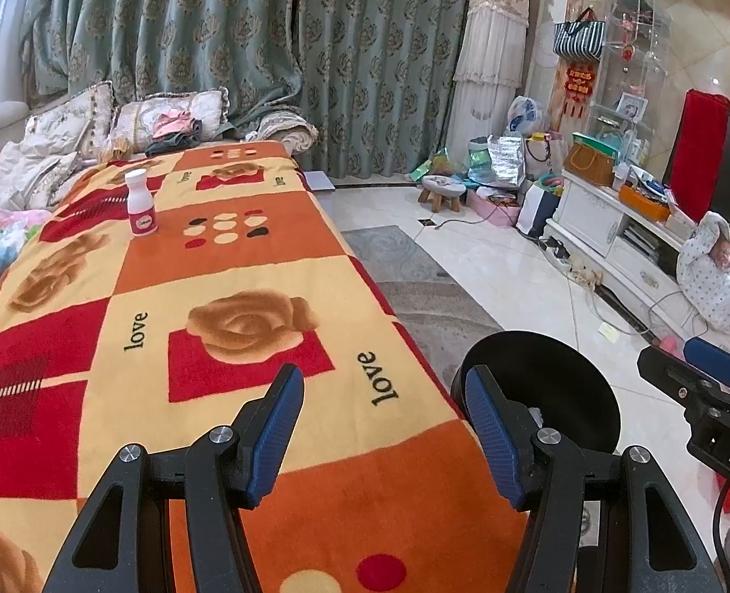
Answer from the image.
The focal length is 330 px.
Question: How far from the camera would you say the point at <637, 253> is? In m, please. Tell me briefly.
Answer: Somewhere near 1.143 meters.

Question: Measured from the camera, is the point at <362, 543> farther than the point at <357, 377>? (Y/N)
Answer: N

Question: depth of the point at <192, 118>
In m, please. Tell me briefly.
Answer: Estimated at 1.174 meters.

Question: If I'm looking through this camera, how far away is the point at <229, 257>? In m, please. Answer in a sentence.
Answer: The camera is 0.419 meters from the point at <229, 257>.

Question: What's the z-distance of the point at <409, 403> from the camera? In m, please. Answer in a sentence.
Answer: The depth is 0.267 meters.

